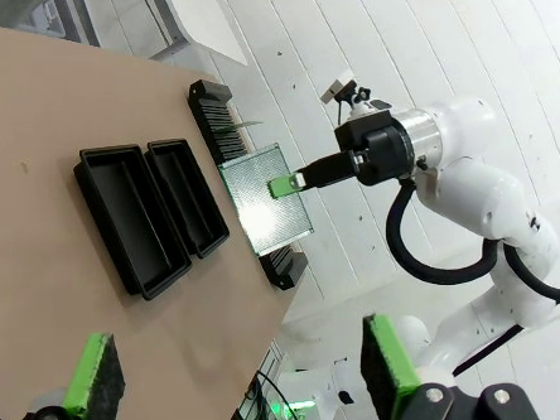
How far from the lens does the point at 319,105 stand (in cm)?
206.8

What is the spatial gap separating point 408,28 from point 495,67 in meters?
0.439

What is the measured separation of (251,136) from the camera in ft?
7.090

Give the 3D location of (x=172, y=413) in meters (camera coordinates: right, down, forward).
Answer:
(-0.124, 0.241, 0.493)

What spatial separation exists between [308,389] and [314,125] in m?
1.326

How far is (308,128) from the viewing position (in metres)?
2.095

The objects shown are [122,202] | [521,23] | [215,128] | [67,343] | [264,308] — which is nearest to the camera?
[67,343]

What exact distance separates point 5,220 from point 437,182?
523 millimetres

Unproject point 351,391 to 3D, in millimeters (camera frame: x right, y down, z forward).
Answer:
(175, 437, 1035)

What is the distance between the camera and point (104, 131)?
1.958 ft

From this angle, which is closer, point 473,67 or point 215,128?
point 215,128

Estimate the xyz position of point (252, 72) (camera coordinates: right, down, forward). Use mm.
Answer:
(-126, -657, 2115)

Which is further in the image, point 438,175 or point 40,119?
point 438,175

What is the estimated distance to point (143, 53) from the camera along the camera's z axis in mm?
2278

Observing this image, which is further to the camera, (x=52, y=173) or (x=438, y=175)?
(x=438, y=175)

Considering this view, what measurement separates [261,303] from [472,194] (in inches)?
18.41

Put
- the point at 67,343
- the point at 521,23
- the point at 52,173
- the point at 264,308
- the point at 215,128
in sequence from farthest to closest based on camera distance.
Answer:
1. the point at 521,23
2. the point at 215,128
3. the point at 264,308
4. the point at 52,173
5. the point at 67,343

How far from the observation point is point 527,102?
184.0 cm

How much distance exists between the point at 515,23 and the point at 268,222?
6.180 ft

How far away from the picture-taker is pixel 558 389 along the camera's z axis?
2.001 m

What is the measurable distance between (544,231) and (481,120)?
19.1 cm

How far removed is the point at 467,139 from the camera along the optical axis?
587 millimetres

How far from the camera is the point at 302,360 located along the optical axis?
2248 mm
